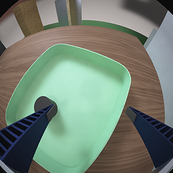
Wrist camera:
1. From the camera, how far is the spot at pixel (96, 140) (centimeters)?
12.1 cm, roughly.
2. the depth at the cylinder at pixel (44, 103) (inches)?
4.7 in, roughly.
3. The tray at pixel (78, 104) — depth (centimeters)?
Around 15.5 cm.
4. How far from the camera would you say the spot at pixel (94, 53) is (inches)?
It's about 6.6 in away.
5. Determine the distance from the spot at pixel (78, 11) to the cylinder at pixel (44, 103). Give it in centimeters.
About 214.9 cm apart.
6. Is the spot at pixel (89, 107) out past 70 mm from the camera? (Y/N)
Y
